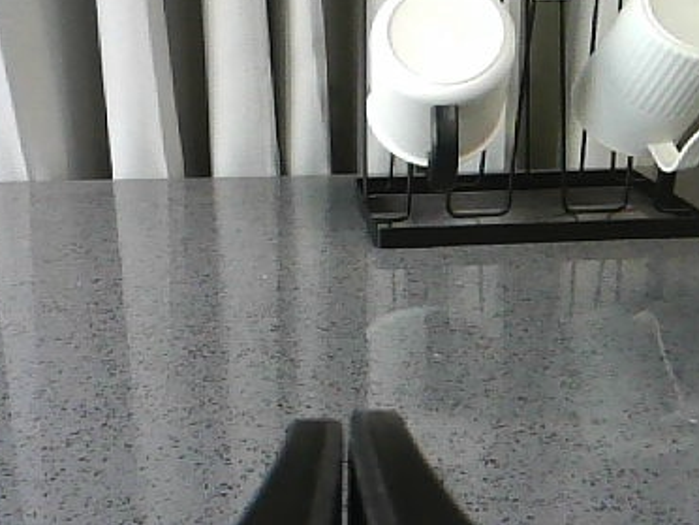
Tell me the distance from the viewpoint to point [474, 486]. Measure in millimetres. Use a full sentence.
Point [474, 486] lies at roughly 351 mm from the camera.
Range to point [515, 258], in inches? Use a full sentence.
From the viewpoint of this photo, point [515, 258] is 22.9 in away.
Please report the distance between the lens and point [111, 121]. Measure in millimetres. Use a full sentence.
Relative to the camera, point [111, 121] sits at a depth of 773 mm.
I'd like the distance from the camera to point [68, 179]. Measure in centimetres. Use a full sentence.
The range from the camera to point [68, 179] is 78.7 cm.
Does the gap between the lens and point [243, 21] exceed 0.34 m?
yes
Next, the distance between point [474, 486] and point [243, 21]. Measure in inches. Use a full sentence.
Point [474, 486] and point [243, 21] are 19.6 in apart.
